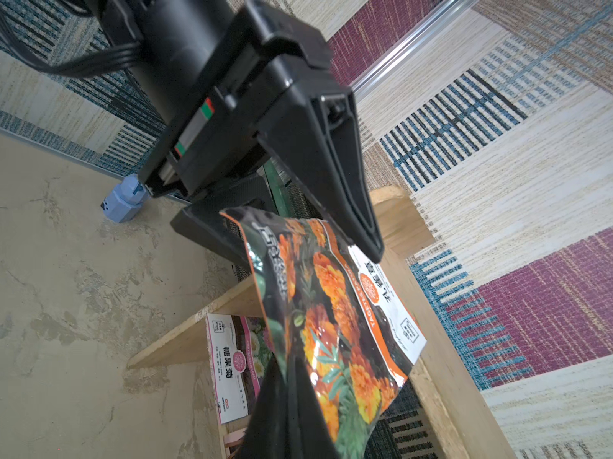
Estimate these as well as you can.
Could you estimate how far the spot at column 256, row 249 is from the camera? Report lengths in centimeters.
10.7
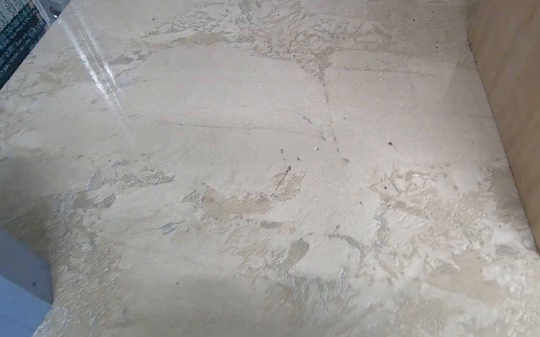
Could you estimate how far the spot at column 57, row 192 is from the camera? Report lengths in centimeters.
22.4
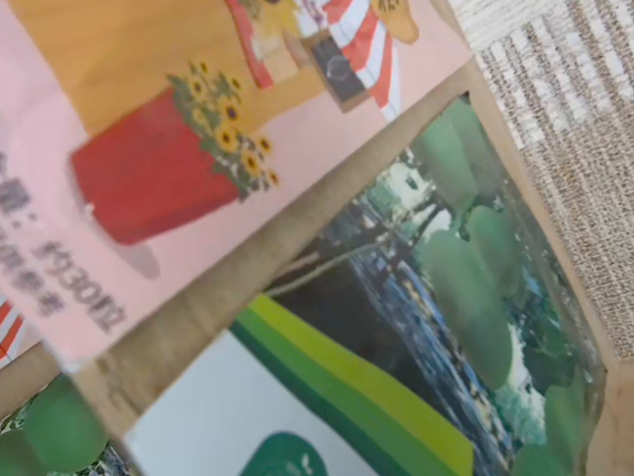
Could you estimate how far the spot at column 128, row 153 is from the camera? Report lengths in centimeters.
8.3
